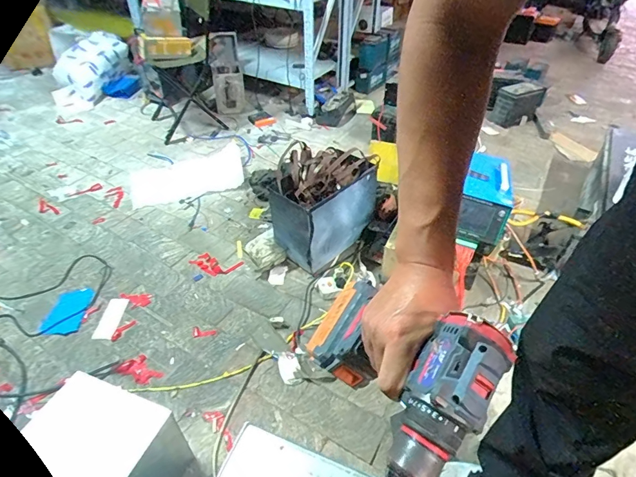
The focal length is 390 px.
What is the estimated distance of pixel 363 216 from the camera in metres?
1.428

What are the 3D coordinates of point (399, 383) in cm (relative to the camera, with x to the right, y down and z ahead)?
(7.2, 12.7, 34.5)

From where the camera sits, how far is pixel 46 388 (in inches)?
43.34

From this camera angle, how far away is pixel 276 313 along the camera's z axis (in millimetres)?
1243

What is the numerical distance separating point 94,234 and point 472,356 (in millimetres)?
1658

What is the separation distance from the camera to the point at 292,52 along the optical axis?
2293mm

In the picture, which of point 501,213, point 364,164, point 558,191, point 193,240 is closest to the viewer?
point 501,213

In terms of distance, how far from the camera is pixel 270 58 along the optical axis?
232.4 centimetres

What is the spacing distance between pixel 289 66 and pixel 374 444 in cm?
199.4

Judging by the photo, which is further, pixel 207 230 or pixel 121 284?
pixel 207 230

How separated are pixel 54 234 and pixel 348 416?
138.3cm

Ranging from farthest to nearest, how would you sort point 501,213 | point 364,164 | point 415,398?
point 364,164 > point 501,213 > point 415,398

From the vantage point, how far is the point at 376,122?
6.365 ft

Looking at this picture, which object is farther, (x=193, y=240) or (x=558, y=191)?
(x=558, y=191)

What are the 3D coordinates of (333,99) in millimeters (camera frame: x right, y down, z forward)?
(93, -837, 2363)

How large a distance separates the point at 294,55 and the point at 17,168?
5.403 ft

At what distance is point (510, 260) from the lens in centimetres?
138.8

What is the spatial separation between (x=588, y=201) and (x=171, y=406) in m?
1.621

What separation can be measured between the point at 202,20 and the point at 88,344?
1.835 m

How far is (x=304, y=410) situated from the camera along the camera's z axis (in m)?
1.025

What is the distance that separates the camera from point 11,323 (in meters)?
1.257

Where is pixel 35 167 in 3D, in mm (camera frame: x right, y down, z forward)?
(-1506, -376, 2089)

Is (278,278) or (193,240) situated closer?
(278,278)
